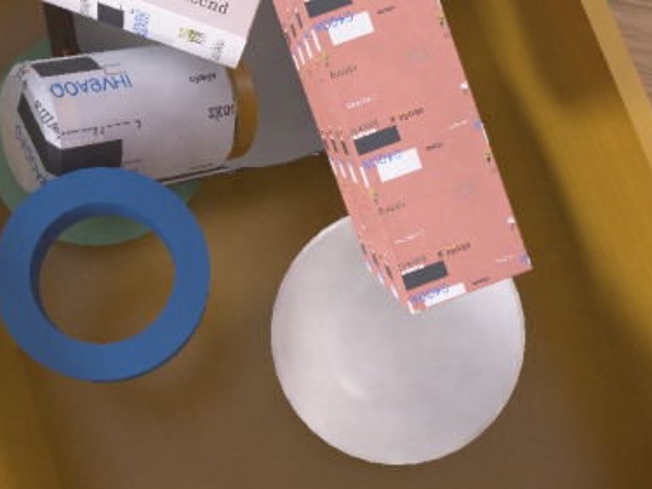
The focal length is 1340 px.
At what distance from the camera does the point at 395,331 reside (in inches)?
34.33

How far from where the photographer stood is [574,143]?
82.8 cm

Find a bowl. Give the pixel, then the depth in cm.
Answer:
(390, 355), 87.0 cm

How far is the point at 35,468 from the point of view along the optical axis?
0.815m

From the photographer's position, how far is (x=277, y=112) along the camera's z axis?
2.902ft

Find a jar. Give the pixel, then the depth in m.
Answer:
(126,113), 0.767 m

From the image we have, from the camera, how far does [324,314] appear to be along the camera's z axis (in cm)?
86.6
